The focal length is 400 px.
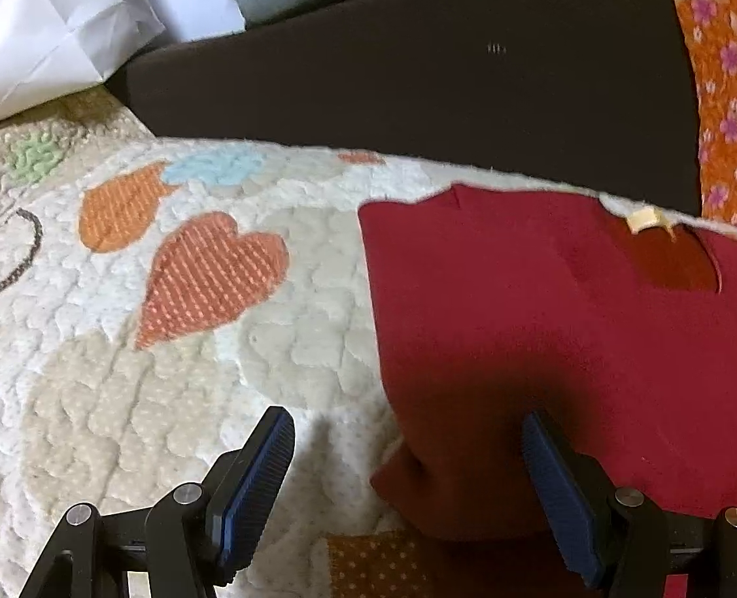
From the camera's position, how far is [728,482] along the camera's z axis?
4.53 inches

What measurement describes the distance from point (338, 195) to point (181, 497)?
21.8 centimetres

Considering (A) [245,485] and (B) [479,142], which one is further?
(B) [479,142]

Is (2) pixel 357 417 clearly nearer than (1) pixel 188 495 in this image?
No

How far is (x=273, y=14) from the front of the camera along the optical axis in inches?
11.96

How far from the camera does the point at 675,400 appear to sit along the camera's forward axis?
146 mm

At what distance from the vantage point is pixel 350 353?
0.176m

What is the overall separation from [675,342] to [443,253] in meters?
0.135

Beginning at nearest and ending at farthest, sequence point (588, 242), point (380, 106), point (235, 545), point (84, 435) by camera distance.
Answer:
point (235, 545), point (84, 435), point (588, 242), point (380, 106)

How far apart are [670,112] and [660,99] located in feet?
0.055

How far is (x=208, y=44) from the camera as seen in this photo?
0.326 meters

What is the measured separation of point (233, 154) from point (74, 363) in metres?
0.215

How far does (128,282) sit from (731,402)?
13.08 inches

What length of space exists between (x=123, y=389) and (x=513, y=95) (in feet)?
1.145

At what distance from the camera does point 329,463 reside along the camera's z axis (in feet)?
0.468

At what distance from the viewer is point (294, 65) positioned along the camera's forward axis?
322 mm

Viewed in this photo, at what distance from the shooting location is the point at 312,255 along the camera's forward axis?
217mm

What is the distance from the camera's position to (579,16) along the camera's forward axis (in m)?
0.242

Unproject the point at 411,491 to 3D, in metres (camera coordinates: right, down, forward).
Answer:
(0.014, 0.068, 0.131)

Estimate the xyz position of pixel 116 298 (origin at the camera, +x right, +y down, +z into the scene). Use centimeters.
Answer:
(-13.8, -0.2, 18.9)

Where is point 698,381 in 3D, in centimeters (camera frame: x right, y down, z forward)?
(16.6, 4.0, 15.1)

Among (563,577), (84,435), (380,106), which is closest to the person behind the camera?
(563,577)

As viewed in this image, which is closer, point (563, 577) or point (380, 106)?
point (563, 577)
